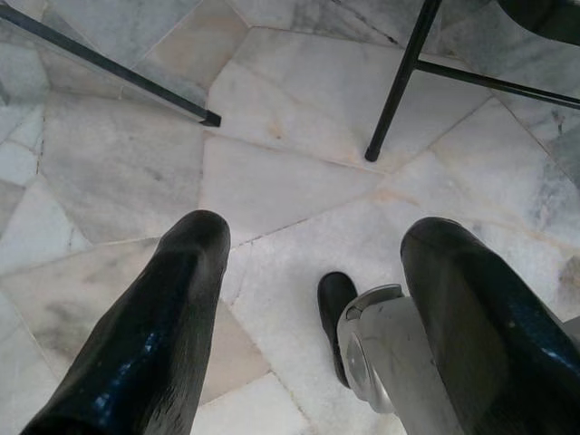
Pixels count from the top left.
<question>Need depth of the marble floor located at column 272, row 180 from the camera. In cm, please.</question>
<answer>Roughly 64.8 cm</answer>
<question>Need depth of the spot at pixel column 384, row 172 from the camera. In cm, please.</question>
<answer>Roughly 64.3 cm</answer>
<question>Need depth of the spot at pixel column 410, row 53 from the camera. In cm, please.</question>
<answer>Roughly 49.4 cm</answer>
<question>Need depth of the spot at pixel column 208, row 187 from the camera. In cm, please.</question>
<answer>Roughly 65.2 cm</answer>
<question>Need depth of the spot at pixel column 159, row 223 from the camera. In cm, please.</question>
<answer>Roughly 64.8 cm</answer>
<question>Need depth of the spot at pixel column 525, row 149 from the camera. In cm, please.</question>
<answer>Roughly 64.5 cm</answer>
